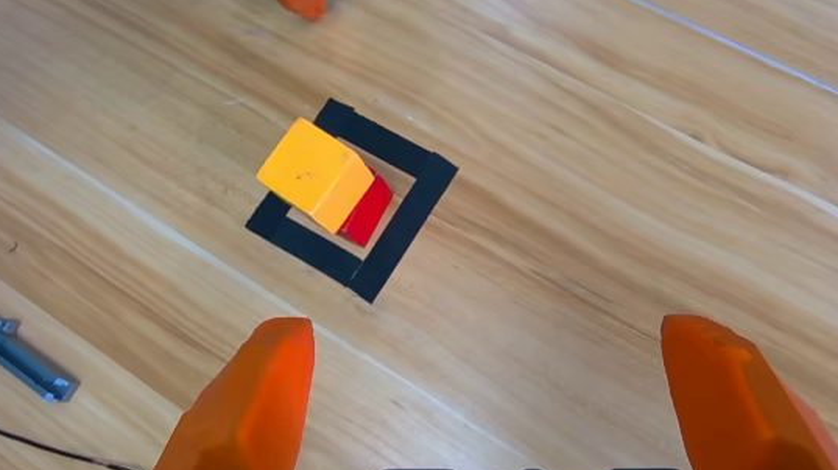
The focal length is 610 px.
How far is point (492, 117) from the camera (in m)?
0.389
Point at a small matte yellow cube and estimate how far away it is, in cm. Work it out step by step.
Location: (313, 170)
Edges: (278, 146), (357, 201)
Span in the image = sqrt((357 - 278)**2 + (201 - 146)**2) = 96 px
Real span ~ 4.9 cm
Distance = focal length * real span / span in the image = 610 * 4.9 / 96 = 31.1 cm
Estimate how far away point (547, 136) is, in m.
0.383
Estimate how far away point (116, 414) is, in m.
0.385
